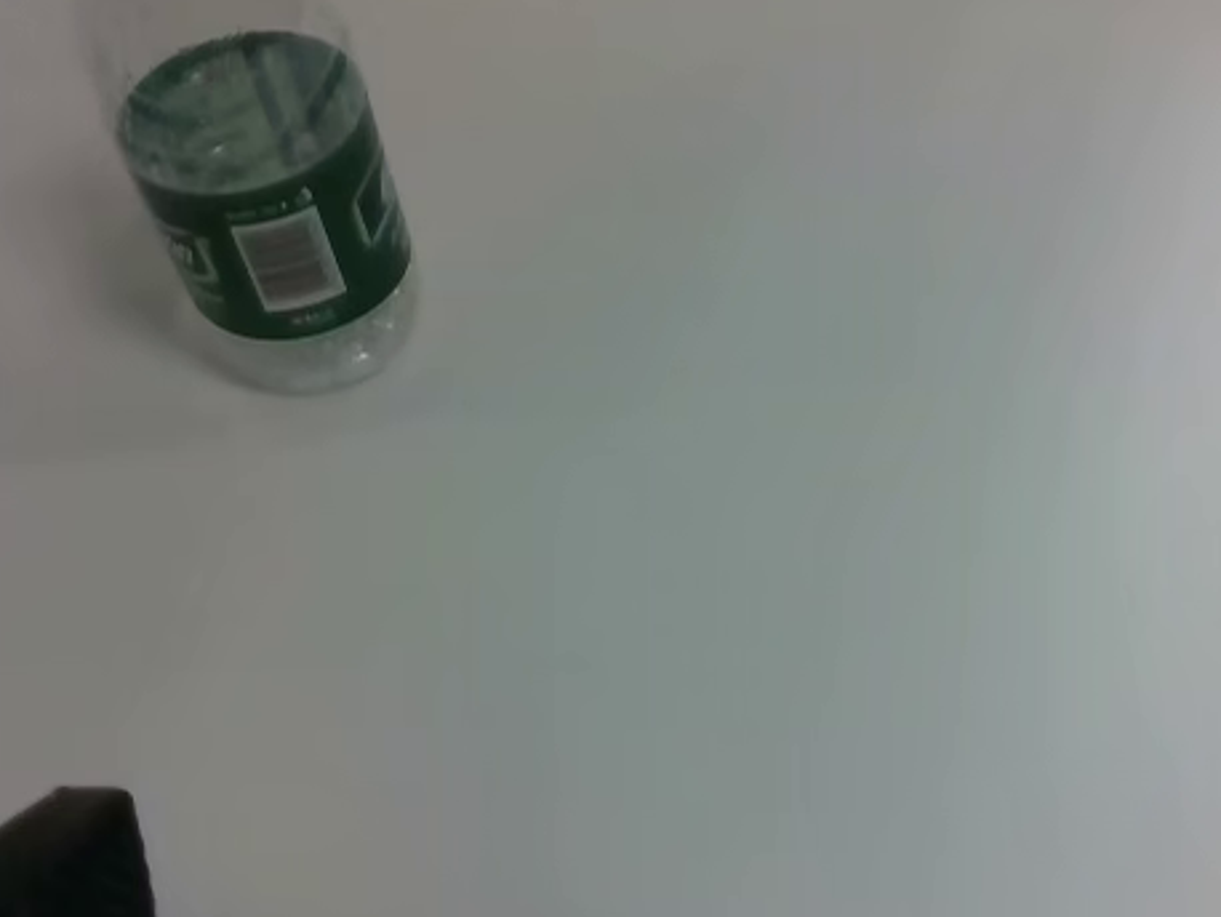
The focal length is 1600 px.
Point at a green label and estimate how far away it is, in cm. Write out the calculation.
Pixel: (249, 134)
Edges: (159, 223), (382, 149)
Span in the image = sqrt((382 - 159)^2 + (223 - 149)^2) = 235 px
Real span: about 5.6 cm
Depth = focal length * real span / span in the image = 1600 * 5.6 / 235 = 38.1 cm
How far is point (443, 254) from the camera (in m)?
0.470
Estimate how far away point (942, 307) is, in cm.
45.5
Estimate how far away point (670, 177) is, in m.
0.488
